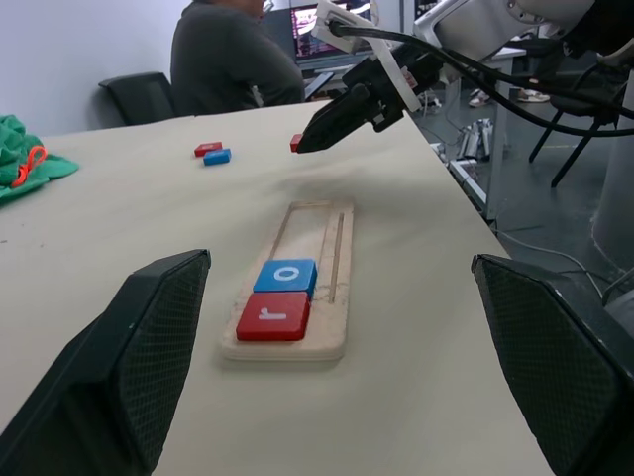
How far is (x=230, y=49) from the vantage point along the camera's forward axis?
3.159 feet

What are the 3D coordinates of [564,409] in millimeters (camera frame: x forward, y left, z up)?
(66, -43, -29)

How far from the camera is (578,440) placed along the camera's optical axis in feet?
0.204

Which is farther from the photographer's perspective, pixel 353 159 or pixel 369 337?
pixel 353 159

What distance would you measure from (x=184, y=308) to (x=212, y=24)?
41.43 inches

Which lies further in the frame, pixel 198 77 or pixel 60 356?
pixel 198 77

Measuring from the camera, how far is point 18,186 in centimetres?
45.3

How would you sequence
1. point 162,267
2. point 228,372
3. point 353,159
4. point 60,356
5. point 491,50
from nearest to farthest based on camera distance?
1. point 60,356
2. point 162,267
3. point 228,372
4. point 491,50
5. point 353,159

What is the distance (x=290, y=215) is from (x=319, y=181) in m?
0.064

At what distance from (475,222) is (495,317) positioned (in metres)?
0.189

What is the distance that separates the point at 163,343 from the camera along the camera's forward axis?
0.071 metres

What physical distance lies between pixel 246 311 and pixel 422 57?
222 millimetres

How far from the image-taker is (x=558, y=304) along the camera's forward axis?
0.223ft

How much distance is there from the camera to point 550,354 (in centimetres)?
6.9

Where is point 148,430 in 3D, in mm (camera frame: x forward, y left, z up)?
(65, 28, -32)

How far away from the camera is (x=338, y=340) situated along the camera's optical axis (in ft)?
0.558

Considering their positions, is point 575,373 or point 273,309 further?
point 273,309

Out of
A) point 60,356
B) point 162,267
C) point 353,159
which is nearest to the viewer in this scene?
point 60,356

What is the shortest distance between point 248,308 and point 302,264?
42mm

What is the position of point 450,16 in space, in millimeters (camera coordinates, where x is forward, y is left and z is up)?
(270, -95, 157)

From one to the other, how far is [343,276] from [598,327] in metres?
0.151

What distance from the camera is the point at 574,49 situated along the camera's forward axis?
0.280 meters

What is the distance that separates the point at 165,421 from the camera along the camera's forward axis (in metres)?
0.073
